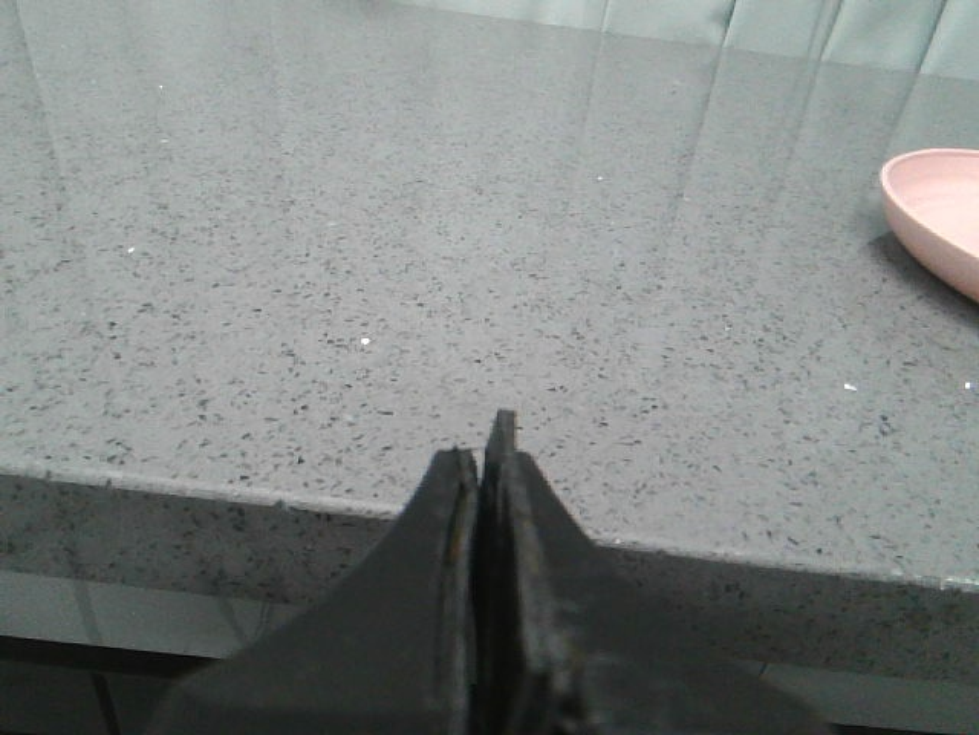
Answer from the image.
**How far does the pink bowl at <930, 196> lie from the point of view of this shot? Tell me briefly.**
Looks like 391 millimetres.

